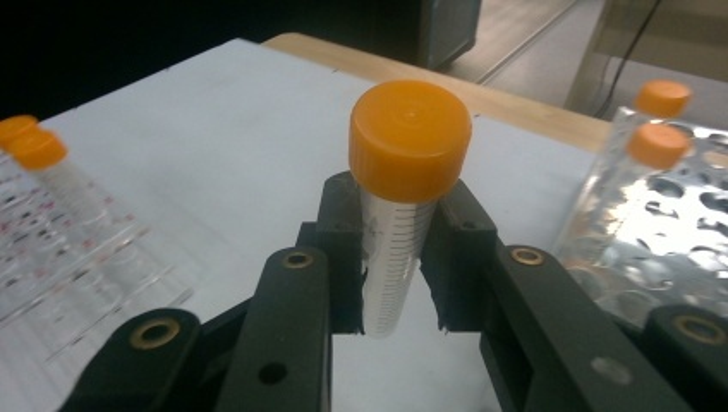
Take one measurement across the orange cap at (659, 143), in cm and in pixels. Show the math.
Real span: about 1.9 cm
Edges: (649, 165), (668, 126)
Span in the image = sqrt((668 - 649)^2 + (165 - 126)^2) = 43 px
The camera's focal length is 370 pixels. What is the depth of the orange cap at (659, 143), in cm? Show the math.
Distance = focal length * real span / span in the image = 370 * 1.9 / 43 = 16.3 cm
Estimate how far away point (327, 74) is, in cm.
48.7
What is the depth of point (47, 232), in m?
0.212
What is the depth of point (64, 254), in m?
0.198
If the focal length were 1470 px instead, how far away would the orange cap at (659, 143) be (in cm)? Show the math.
Distance = focal length * real span / span in the image = 1470 * 1.9 / 43 = 65.0 cm
